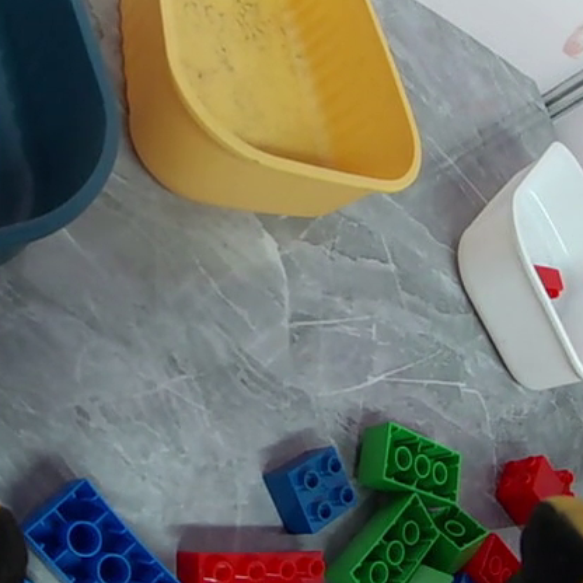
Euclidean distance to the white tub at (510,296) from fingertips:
33.6 centimetres
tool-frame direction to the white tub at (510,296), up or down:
down
